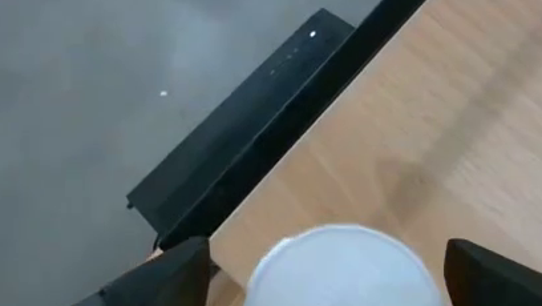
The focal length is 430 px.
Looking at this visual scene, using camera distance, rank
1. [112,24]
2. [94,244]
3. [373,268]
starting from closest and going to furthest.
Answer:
[373,268]
[94,244]
[112,24]

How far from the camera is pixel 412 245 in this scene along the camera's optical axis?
151 mm

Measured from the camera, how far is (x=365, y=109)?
0.17 meters

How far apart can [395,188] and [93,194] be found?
49.28 inches

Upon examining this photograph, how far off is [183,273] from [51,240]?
1.35m

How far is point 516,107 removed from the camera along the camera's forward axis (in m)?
0.15

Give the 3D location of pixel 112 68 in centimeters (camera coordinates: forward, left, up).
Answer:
(135.4, 47.8, 25.3)

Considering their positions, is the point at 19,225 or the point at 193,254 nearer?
the point at 193,254

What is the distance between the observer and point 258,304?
0.09m

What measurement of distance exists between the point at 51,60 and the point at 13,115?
202mm

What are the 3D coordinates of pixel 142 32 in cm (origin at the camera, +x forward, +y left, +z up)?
(136.4, 38.8, 36.4)

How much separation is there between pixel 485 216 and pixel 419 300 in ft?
0.26

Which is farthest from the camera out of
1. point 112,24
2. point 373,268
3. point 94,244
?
point 112,24

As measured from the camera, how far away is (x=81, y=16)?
1411 mm

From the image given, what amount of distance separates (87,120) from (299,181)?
4.250ft

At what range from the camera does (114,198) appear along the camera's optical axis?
126.0 centimetres

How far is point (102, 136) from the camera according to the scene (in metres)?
1.31

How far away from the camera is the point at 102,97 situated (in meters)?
1.34

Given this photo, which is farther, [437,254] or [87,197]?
[87,197]

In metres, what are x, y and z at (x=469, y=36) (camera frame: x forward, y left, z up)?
(0.165, -0.077, 0.045)

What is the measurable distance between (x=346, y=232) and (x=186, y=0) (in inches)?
54.57

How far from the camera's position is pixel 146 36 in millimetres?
1360

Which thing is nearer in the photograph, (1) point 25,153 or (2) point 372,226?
(2) point 372,226
